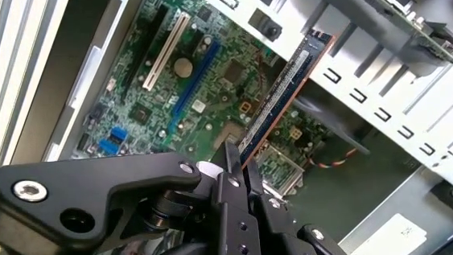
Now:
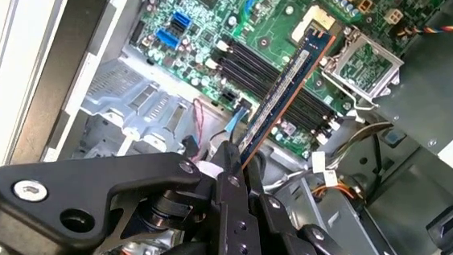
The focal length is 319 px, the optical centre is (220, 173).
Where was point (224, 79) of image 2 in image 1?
hidden
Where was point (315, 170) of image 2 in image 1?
hidden
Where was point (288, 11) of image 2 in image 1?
[208, 127]
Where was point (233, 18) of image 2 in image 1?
[163, 131]
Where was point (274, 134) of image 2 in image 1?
hidden
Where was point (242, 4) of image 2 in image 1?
[169, 121]
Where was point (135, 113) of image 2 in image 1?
hidden
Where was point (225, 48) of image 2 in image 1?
hidden
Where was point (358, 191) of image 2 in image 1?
out of view
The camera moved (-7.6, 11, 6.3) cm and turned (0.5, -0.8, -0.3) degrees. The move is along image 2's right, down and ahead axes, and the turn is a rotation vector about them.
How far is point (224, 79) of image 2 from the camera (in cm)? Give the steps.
Same point in image 1: hidden, so can't triangulate
Estimated depth ≈ 33.9 cm
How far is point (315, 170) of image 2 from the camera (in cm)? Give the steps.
Same point in image 1: hidden, so can't triangulate
Estimated depth ≈ 36.4 cm
